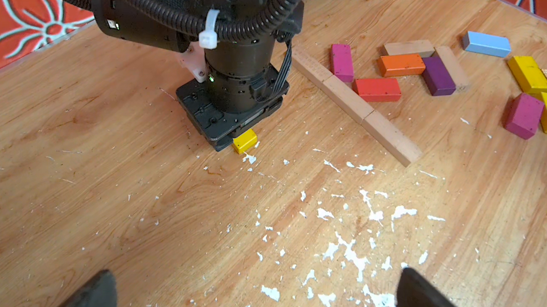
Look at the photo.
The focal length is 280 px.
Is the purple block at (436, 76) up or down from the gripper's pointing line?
Down

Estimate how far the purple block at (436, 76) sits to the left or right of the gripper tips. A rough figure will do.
Right 26 centimeters

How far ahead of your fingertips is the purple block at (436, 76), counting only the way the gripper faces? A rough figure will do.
33 centimeters

